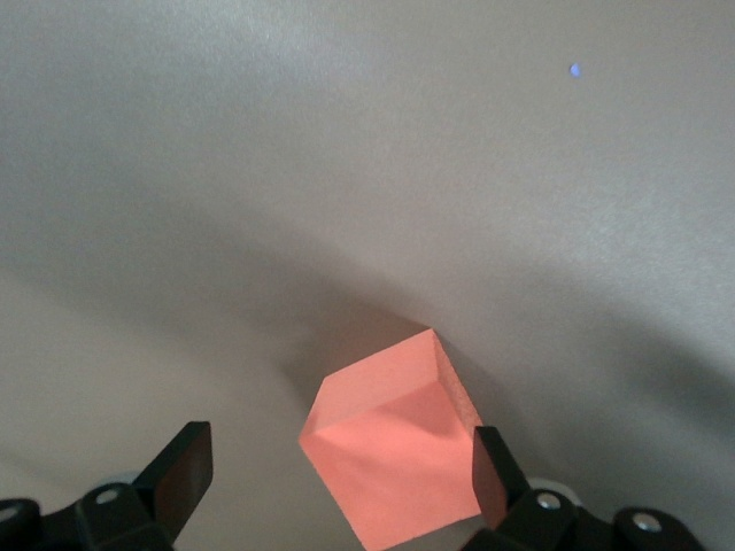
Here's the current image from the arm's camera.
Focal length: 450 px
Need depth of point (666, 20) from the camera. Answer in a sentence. Seen from the camera, point (666, 20) lies at a depth of 180 millimeters.
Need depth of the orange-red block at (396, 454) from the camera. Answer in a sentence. Seen from the camera, the orange-red block at (396, 454) lies at a depth of 170 millimeters.
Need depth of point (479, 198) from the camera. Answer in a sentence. Seen from the camera, point (479, 198) lies at a depth of 203 millimeters.
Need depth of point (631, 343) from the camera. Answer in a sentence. Seen from the camera, point (631, 343) lies at a depth of 211 millimeters.
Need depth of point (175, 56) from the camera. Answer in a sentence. Seen from the camera, point (175, 56) lies at a depth of 203 millimeters.
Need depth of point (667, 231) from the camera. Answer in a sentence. Seen from the camera, point (667, 231) lies at a depth of 198 millimeters.
